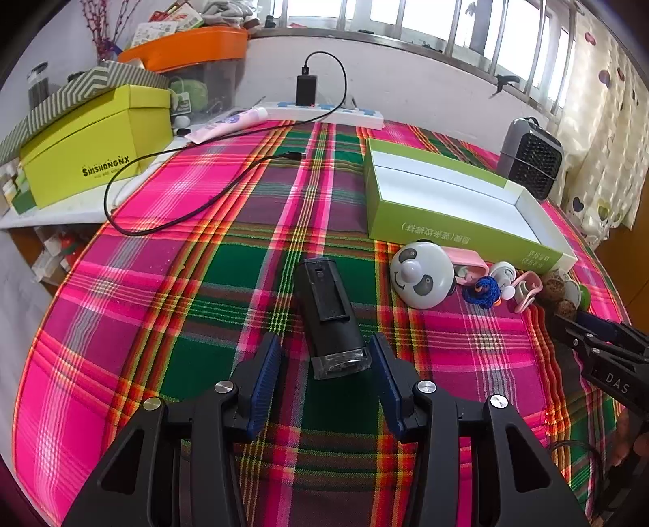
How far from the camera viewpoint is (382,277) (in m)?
0.16

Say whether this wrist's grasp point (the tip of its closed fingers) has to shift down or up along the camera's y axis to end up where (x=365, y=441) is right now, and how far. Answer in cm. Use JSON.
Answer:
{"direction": "down", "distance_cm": 4.2}

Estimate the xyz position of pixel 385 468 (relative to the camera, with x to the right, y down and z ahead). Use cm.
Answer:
(2.8, 8.8, 8.7)

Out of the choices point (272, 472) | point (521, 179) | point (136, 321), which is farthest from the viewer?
point (521, 179)

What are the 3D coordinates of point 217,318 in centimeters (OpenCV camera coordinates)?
(-6.1, 2.4, 13.2)

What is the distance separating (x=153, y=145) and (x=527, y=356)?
0.48 m

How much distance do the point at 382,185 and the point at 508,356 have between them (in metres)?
0.20

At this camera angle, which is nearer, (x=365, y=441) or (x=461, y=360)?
(x=365, y=441)

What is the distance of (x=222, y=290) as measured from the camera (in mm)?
145

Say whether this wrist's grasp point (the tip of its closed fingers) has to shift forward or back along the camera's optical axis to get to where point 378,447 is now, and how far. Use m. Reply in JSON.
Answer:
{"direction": "back", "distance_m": 0.036}

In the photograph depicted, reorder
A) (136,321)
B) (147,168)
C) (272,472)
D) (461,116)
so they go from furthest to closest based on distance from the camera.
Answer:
(461,116), (147,168), (136,321), (272,472)

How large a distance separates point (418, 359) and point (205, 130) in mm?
396

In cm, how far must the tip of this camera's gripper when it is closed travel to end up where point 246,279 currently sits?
6.3

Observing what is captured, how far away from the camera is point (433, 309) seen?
14.9 centimetres

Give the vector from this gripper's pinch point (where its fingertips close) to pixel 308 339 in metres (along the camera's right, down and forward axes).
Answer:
(-0.007, -0.005, -0.015)

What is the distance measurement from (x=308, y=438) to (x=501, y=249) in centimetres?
19.9

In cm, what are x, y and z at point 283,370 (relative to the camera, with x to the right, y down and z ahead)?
(-2.0, 4.7, 11.8)

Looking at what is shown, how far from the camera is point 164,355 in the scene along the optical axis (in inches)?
4.42

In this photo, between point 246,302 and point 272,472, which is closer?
point 272,472

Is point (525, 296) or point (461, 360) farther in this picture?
point (525, 296)

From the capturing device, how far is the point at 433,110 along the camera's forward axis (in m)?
0.50

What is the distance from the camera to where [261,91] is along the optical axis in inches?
19.28

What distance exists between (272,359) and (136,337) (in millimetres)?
92

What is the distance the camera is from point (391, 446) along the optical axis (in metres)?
0.10

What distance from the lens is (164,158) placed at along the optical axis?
26.9 centimetres

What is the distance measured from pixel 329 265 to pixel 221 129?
318mm

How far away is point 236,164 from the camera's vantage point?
0.25 m
